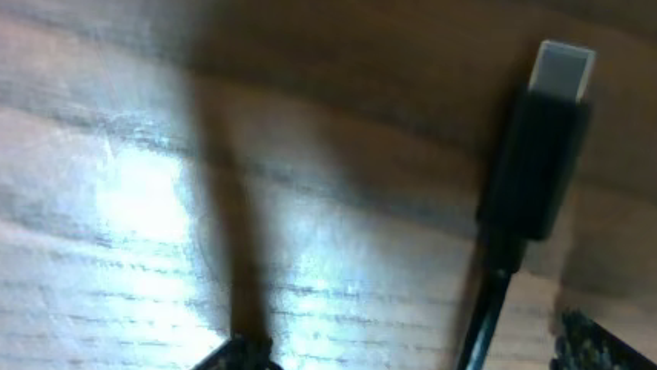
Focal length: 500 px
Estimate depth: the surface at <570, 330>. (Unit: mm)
86mm
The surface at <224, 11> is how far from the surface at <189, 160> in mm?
23mm
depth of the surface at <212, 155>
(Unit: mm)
79mm
